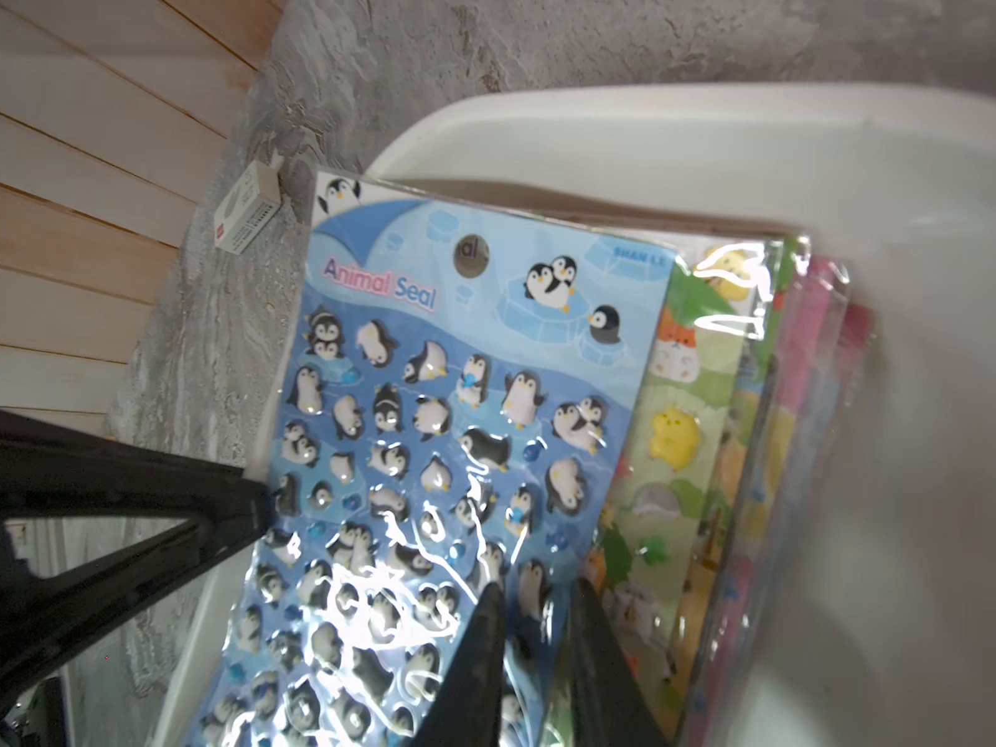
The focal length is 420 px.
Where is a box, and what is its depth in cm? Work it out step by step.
Location: (250, 203)
Edge pixels: (218, 247), (274, 172)
Span in pixels = √((274 − 218)² + (247 − 172)²) = 94 px
Real span ≈ 6.2 cm
Depth = focal length × real span / span in pixels = 420 × 6.2 / 94 = 27.7 cm
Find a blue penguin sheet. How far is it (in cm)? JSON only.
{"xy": [474, 335], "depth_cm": 10.0}
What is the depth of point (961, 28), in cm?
10.2
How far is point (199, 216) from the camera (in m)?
0.347
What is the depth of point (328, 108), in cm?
26.3
